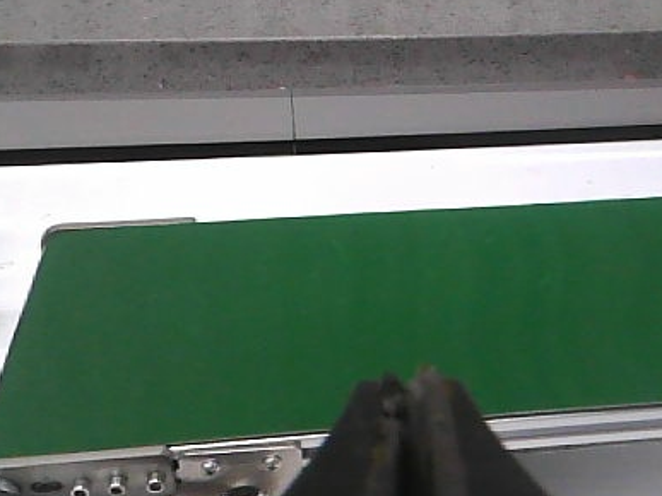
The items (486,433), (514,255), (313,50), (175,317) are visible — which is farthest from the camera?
(313,50)

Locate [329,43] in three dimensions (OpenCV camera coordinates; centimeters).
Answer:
(-0.1, -14.1, 57.9)

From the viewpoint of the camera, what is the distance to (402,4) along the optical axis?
622 millimetres

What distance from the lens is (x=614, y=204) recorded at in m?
0.461

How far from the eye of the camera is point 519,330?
387mm

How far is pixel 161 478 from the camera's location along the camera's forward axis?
1.125 ft

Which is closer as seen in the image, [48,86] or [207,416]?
[207,416]

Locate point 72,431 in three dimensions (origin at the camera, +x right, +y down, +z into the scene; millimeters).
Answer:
(-103, 74, 352)

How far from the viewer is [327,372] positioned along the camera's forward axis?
1.221 feet

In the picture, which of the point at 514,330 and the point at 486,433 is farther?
the point at 514,330

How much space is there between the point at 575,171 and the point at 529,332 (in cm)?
26.3

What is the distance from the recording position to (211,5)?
2.033 feet

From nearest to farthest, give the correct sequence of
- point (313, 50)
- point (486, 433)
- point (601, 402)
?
point (486, 433), point (601, 402), point (313, 50)

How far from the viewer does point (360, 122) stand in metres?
0.634

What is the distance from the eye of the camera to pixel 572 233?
44.2 cm

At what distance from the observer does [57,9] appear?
61.5 centimetres

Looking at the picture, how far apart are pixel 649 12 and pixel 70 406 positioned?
484 millimetres

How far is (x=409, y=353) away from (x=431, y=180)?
254 mm

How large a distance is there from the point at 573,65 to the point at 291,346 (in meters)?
0.338

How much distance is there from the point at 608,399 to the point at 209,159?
375 mm

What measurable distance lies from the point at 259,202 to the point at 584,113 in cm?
26.2

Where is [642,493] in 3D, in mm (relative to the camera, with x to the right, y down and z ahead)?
(150, 119, 397)

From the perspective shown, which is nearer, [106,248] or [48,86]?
[106,248]
